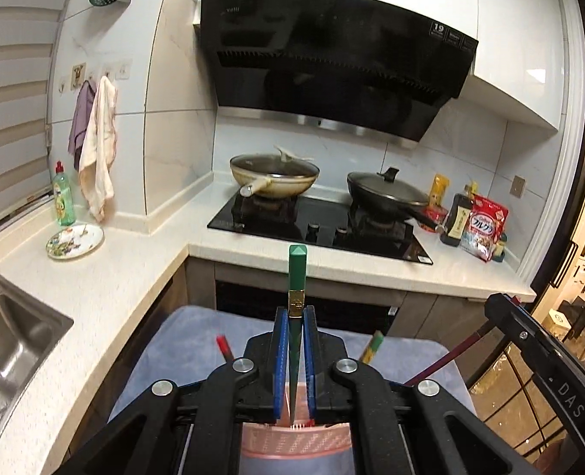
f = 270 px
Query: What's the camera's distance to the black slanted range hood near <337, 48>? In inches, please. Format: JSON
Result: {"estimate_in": 26.1}
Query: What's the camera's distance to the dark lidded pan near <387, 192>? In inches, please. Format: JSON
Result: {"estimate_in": 32.0}
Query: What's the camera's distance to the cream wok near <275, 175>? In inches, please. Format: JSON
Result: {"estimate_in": 31.8}
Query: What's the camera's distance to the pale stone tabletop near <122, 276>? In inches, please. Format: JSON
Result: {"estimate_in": 20.8}
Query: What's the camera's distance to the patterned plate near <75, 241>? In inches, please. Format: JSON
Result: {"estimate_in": 23.0}
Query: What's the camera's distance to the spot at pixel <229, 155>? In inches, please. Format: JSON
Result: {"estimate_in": 46.5}
